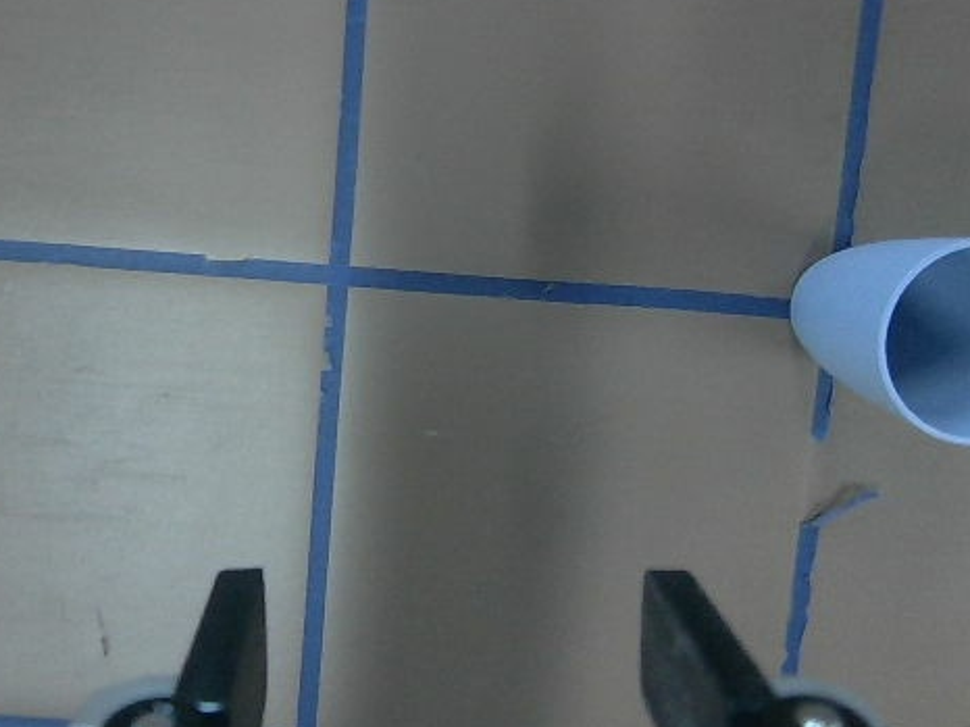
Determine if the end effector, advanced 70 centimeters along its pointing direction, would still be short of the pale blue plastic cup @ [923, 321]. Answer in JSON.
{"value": false}
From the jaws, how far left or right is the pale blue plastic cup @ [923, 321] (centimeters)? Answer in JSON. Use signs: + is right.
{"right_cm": 24.3}
